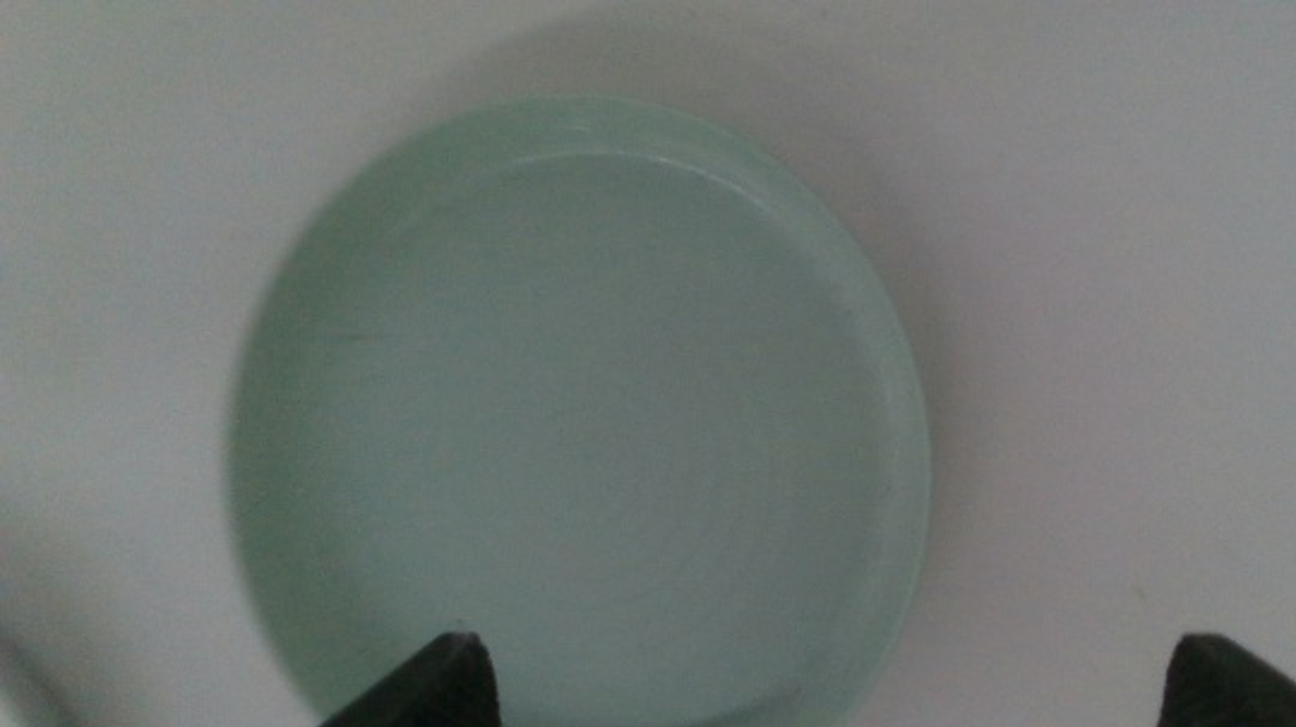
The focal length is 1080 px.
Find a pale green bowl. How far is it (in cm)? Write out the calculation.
Pixel: (579, 457)
Opposite edges: (282, 268), (886, 647)
Apparent size = sqrt((886 - 282)^2 + (647 - 268)^2) = 713 px
True size: about 19.9 cm
Depth = focal length * true size / apparent size = 1080 * 19.9 / 713 = 30.1 cm
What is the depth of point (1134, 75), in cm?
26.4
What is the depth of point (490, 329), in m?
0.300
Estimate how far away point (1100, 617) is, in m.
0.273
